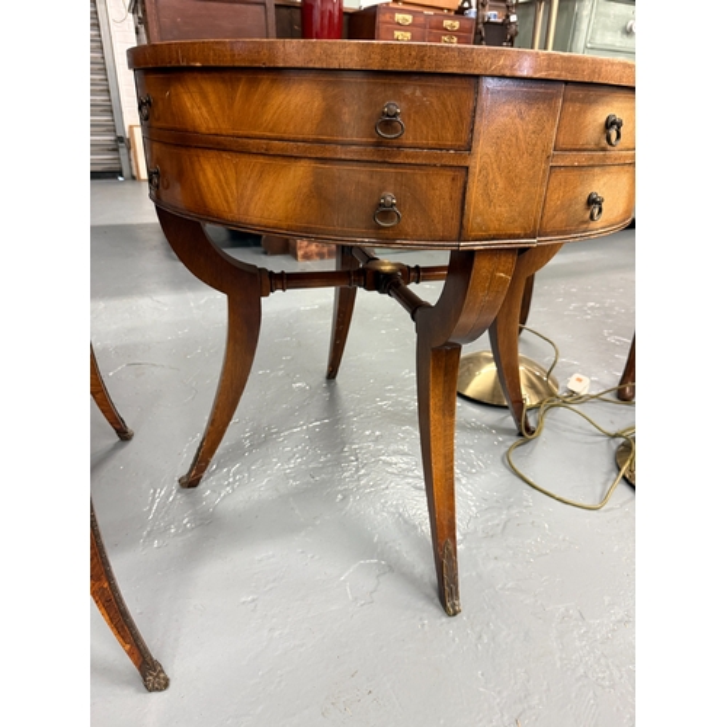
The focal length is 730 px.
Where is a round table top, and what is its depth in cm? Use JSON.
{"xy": [386, 57], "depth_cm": 91.1}
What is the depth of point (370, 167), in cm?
97.3
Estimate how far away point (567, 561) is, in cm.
145.2
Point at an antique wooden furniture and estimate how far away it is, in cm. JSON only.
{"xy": [386, 188], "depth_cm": 98.1}
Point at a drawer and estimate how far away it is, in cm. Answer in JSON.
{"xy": [314, 106], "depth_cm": 95.5}
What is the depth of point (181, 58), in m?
1.016
